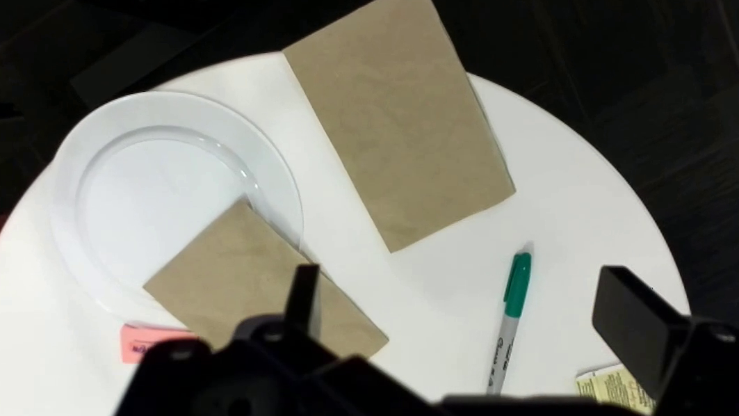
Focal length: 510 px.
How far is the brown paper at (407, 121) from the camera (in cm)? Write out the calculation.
Real size: about 16.1 cm
Endpoints: (350, 14), (459, 219)
Size in pixels = sqrt((459 - 350)^2 + (219 - 14)^2) = 232 px
Distance from the camera = focal length * real size / size in pixels = 510 * 16.1 / 232 = 35.4 cm
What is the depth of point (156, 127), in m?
0.354
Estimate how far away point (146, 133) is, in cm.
35.5
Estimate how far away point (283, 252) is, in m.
0.375
